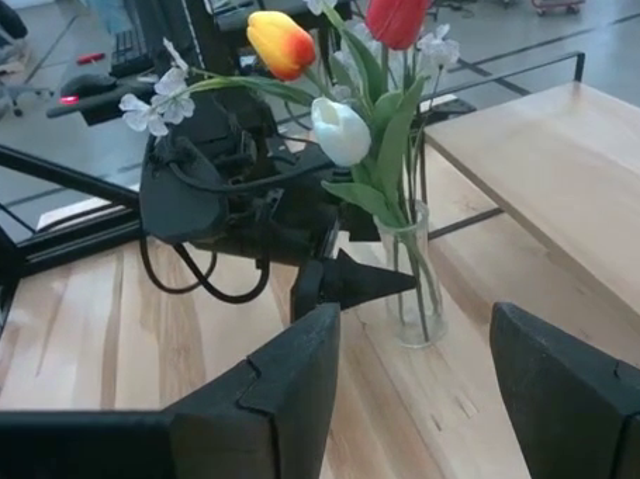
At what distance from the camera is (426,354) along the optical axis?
42.6 cm

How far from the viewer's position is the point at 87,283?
63.9 centimetres

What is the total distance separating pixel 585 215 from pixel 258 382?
12.74 inches

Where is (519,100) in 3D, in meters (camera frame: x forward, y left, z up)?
(0.480, -0.220, 0.154)

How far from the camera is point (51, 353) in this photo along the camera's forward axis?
549 millimetres

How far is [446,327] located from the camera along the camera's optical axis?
0.445 meters

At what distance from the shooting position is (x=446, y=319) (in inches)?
17.85

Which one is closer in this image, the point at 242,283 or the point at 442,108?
the point at 242,283

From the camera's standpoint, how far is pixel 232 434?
47 millimetres

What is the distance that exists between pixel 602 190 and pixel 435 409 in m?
0.227

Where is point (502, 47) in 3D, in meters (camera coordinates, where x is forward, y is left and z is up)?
(3.350, -1.402, 1.478)

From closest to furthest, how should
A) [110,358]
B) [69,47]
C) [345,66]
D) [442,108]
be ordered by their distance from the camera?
[345,66] < [110,358] < [442,108] < [69,47]

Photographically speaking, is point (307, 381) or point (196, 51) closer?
point (307, 381)

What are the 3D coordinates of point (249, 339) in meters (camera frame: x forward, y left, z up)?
(0.496, 0.073, -0.106)

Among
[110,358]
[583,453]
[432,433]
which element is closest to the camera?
[583,453]

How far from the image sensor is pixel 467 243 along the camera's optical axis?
534mm

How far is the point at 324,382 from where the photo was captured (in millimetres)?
85

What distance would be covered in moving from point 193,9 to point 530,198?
40.9 cm

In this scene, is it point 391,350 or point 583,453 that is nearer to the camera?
point 583,453

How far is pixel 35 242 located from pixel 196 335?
13.72 inches

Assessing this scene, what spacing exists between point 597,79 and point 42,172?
3.065m

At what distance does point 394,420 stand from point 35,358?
1.356ft

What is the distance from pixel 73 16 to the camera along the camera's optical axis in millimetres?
5131
